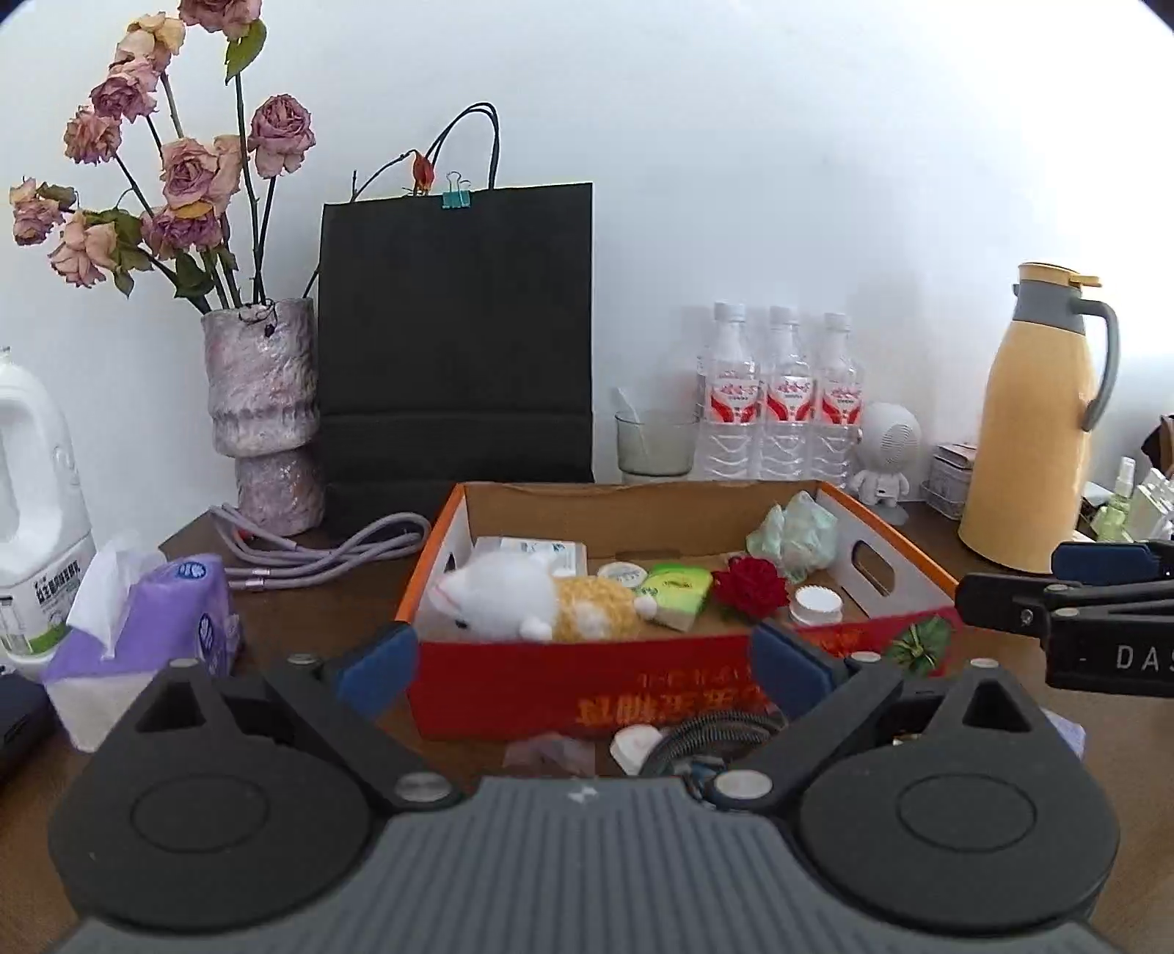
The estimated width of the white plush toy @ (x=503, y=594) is 3.8 cm.
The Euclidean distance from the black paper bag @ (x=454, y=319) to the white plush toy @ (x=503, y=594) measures 28.8 cm.
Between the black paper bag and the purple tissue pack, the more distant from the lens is the black paper bag.
